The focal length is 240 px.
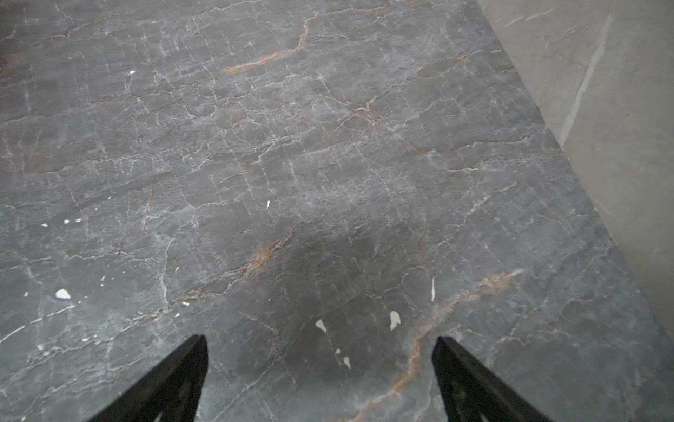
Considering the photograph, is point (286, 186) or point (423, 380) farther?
point (286, 186)

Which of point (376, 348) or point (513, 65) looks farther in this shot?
point (513, 65)

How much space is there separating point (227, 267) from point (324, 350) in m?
0.08

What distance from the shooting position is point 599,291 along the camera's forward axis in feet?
0.55

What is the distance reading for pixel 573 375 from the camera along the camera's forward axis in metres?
0.15

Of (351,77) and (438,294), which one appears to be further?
(351,77)

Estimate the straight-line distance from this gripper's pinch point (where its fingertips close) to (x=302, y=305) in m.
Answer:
0.06

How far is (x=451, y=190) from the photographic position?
0.19 metres

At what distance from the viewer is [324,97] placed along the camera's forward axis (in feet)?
0.71

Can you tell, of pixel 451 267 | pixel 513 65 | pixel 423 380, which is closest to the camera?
pixel 423 380

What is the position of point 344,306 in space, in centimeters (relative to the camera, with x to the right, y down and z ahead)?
(1.3, 5.8, 15.5)

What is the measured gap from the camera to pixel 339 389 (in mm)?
138

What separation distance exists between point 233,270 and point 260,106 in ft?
0.43

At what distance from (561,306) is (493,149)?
12.1cm

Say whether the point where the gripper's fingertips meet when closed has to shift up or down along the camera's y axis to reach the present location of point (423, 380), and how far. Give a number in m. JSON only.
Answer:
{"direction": "down", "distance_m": 0.044}

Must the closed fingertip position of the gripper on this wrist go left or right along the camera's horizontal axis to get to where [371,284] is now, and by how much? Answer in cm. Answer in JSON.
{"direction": "right", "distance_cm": 3.1}

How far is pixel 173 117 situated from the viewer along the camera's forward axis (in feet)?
0.65

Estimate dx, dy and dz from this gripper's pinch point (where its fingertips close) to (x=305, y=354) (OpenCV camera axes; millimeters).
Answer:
(-12, 30, 48)

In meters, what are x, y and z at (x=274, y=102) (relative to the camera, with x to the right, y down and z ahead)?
(-0.044, -0.090, 0.210)

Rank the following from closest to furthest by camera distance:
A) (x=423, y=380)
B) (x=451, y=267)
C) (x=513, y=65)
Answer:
(x=423, y=380) → (x=451, y=267) → (x=513, y=65)

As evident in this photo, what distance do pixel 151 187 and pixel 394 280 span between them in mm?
186

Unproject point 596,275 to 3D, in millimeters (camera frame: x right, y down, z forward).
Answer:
(199, 43, 173)

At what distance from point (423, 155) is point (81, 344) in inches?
10.32

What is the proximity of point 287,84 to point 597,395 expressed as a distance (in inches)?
11.95

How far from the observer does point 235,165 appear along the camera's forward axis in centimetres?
18.5

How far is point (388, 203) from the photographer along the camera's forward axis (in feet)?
0.60

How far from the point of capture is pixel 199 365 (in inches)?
3.05
